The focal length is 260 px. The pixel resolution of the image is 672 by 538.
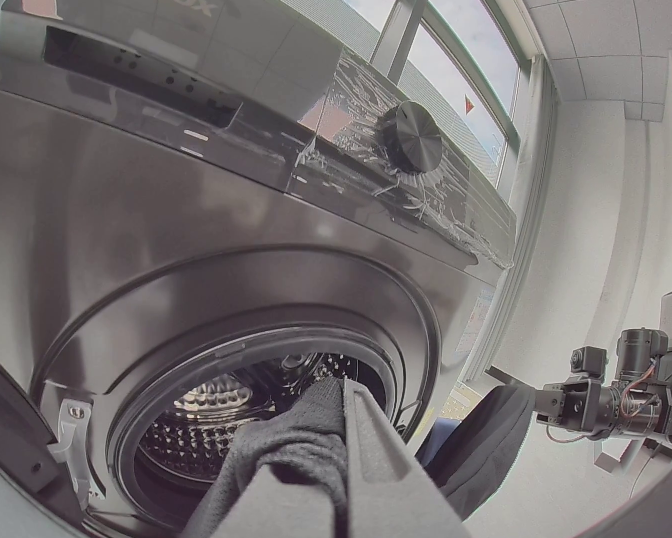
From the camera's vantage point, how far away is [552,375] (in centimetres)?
168.7

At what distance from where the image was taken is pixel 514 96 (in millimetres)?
1676

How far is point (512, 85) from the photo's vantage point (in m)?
1.626

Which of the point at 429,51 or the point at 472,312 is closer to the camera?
the point at 472,312

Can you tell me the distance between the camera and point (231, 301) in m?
0.166

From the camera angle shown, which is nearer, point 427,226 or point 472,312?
point 427,226

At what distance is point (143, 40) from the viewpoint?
0.078 meters

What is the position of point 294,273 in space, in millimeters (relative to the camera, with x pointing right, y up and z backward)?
(-29, -3, -183)

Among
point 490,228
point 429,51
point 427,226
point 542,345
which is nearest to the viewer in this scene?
point 427,226

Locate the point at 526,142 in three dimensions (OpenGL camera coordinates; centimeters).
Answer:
(147.6, 94.7, -158.5)

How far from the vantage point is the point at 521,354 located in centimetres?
191.9

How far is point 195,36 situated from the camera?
9.1 cm

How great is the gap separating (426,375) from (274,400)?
38.5cm

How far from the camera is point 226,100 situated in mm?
115

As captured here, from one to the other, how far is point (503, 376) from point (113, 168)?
8.796 feet

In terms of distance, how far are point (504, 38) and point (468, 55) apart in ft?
2.933

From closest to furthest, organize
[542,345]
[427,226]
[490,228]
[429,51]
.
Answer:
[427,226] → [490,228] → [429,51] → [542,345]

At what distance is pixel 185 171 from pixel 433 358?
338 mm

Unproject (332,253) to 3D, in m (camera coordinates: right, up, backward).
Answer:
(-0.002, 0.012, -0.192)

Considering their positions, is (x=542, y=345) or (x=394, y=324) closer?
(x=394, y=324)

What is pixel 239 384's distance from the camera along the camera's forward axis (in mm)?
527

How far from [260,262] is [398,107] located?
0.485 feet

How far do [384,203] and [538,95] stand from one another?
2.489 metres
